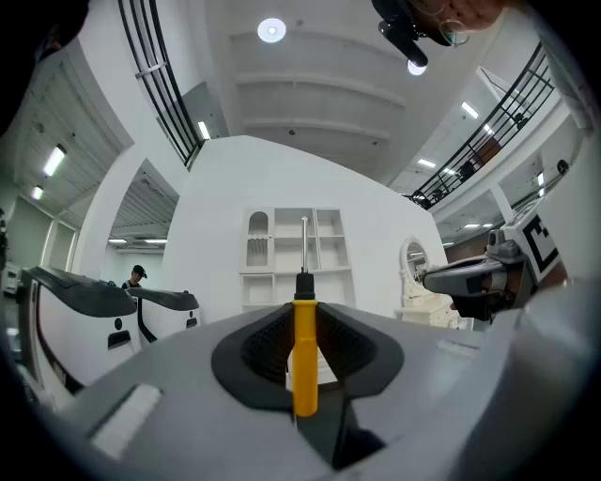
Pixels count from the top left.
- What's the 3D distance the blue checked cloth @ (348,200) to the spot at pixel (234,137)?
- blue checked cloth not found
- is the camera less than 0.057 m away from the screwdriver
Reply YES or NO.
- NO
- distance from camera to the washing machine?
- not found
